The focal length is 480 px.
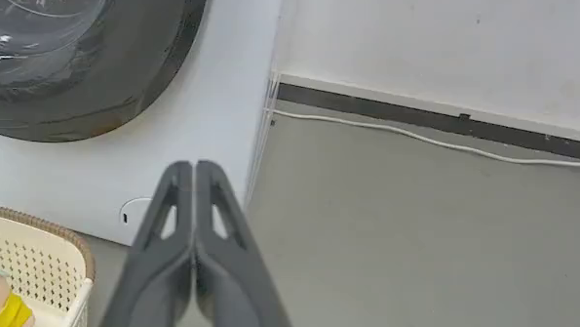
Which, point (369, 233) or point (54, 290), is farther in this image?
point (369, 233)

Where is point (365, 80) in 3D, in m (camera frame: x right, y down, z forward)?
(0.156, -0.180, 1.082)

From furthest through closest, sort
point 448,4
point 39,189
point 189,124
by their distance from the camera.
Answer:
point 448,4 > point 39,189 > point 189,124

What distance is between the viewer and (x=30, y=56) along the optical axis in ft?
1.612

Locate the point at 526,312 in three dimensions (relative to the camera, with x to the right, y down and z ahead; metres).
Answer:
(0.341, 0.219, 0.795)

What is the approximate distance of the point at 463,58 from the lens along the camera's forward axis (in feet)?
3.384

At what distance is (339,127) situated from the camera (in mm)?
1096

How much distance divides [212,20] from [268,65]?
7.1 centimetres

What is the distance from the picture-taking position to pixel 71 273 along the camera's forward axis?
555 mm

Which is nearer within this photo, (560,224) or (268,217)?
(268,217)

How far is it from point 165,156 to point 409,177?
0.579m

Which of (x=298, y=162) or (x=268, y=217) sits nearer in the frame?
(x=268, y=217)

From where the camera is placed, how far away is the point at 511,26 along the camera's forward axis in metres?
0.987

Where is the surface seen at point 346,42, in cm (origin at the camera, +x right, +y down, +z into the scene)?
(11.3, -25.3, 103.3)

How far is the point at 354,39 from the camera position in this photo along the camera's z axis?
1029 mm

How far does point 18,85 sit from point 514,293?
77.2cm

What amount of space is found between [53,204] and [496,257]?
717mm

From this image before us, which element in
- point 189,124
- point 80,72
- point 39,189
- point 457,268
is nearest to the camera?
point 80,72

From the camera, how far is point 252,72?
1.586ft

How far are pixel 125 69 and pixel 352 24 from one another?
656 millimetres

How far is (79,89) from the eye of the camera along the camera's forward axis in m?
0.468

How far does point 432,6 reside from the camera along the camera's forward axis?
97.4 centimetres
